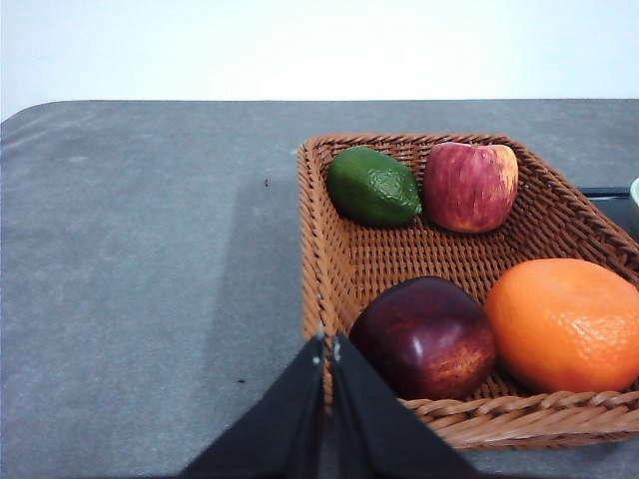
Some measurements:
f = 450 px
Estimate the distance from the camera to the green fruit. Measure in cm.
34.8 centimetres
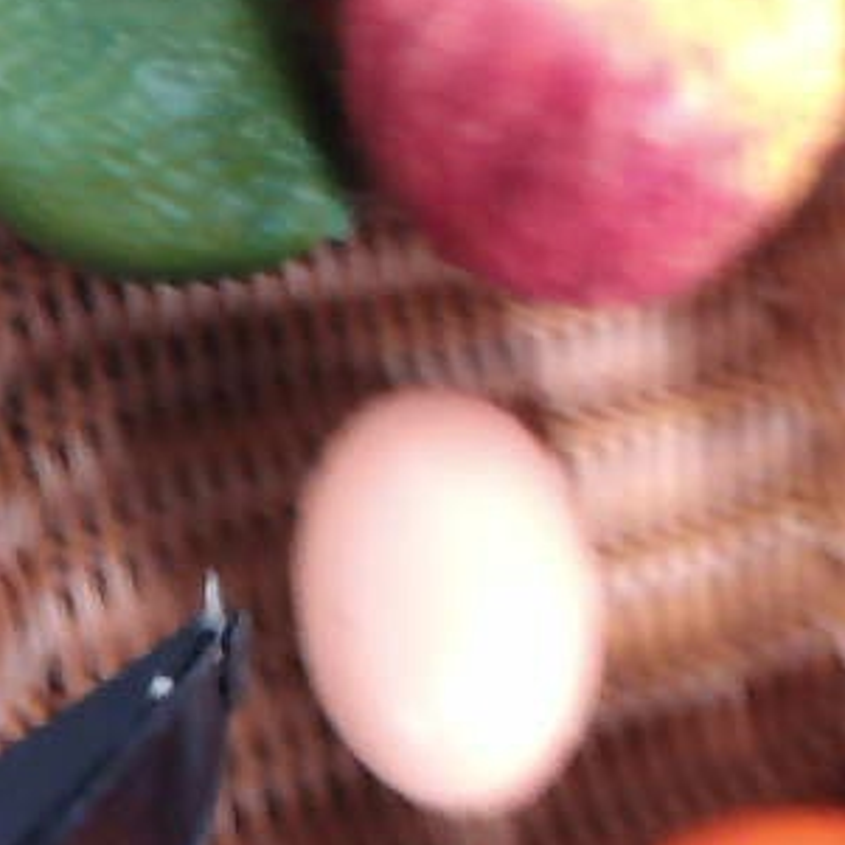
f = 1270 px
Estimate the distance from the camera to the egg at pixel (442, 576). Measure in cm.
17.6 centimetres
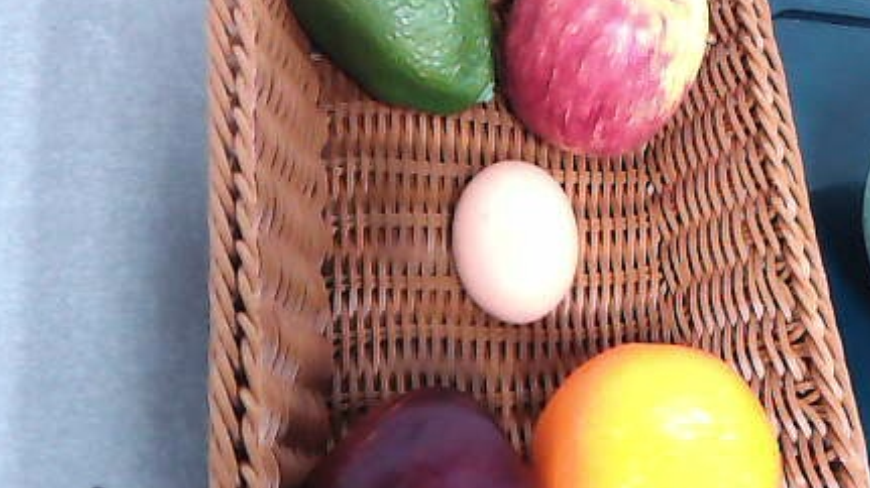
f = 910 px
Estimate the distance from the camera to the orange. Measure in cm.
26.7 centimetres
